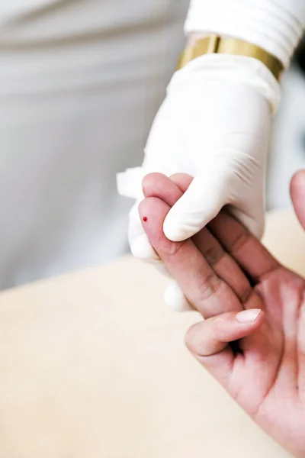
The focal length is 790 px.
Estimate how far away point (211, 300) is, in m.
0.477
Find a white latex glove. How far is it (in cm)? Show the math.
Position in the image: (207, 149)
Opposite edges: (166, 300), (242, 57)
Size in pixels = √((242 - 166)² + (300 - 57)²) = 255 px
Actual size ≈ 16.7 cm
Distance from the camera = focal length · actual size / size in pixels = 790 · 16.7 / 255 = 51.7 cm
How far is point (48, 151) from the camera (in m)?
0.607
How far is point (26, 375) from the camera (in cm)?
52.6
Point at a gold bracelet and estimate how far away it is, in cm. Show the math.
Position in the image: (230, 49)
Opposite edges: (187, 47), (280, 62)
Size in pixels = √((280 - 187)² + (62 - 47)²) = 94 px
Actual size ≈ 6.4 cm
Distance from the camera = focal length · actual size / size in pixels = 790 · 6.4 / 94 = 53.8 cm
